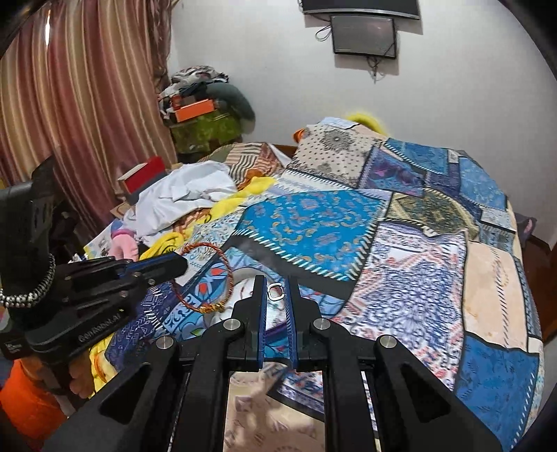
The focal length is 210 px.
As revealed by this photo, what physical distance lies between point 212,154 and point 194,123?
1.491ft

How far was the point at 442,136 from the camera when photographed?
969 mm

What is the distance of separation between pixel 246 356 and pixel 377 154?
2.216 ft

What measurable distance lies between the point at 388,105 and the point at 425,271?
1.326 meters

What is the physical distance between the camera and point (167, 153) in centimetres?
161.4

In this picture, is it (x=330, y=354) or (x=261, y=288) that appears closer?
(x=330, y=354)

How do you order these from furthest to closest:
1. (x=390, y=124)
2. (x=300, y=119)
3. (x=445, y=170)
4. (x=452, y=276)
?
1. (x=300, y=119)
2. (x=390, y=124)
3. (x=445, y=170)
4. (x=452, y=276)

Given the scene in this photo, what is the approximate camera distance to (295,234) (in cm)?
35.5

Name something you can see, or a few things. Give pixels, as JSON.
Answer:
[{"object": "small ring", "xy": [276, 290]}]

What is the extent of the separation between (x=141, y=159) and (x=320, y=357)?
1.930 m

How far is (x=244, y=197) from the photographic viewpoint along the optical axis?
0.566 meters

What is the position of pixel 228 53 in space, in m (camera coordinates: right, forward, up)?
(-0.352, 1.296, 1.460)

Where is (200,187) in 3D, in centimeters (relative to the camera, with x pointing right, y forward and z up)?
(-27.8, 79.7, 16.5)

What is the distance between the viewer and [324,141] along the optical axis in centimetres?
61.5

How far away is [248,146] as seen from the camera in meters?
1.102

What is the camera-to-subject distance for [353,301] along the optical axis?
238 millimetres

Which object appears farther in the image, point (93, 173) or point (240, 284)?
point (93, 173)

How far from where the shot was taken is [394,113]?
3.533 feet
